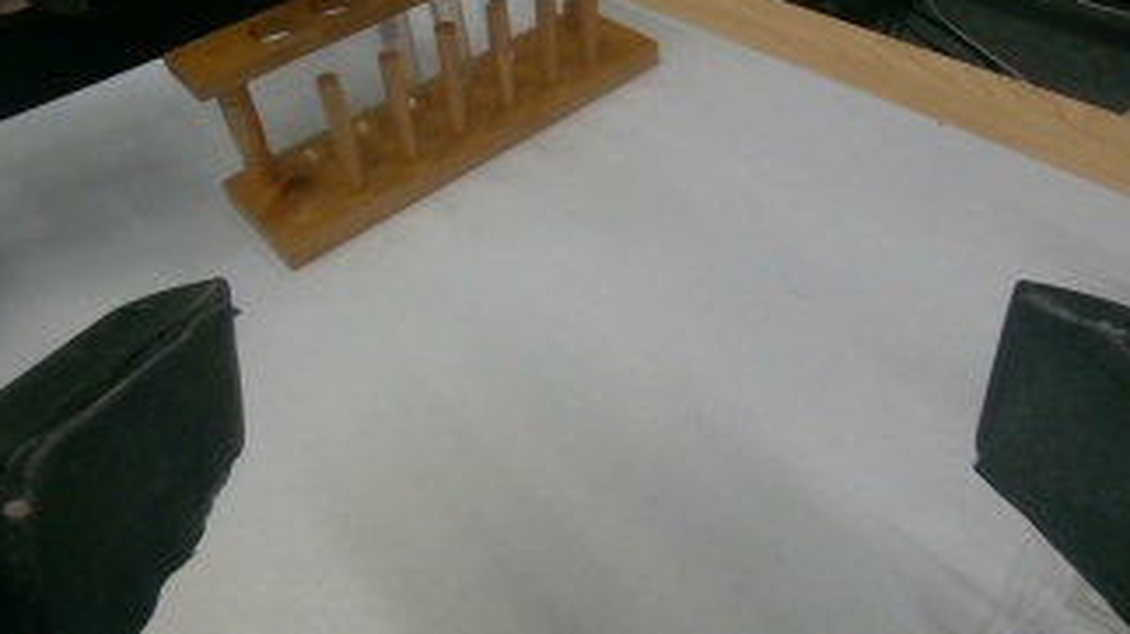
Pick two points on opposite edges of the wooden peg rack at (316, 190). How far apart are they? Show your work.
True size ≈ 19.6 cm
Edges: (244, 154), (597, 2)
Size in pixels = √((597 - 244)² + (154 - 2)²) = 384 px
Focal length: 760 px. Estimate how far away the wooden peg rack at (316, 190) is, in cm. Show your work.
Distance = focal length × true size / size in pixels = 760 × 19.6 / 384 = 38.8 cm
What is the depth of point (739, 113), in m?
0.402
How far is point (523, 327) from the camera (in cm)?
31.0
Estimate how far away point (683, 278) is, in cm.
32.2
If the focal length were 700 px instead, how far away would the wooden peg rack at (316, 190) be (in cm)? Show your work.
Distance = focal length × true size / size in pixels = 700 × 19.6 / 384 = 35.7 cm
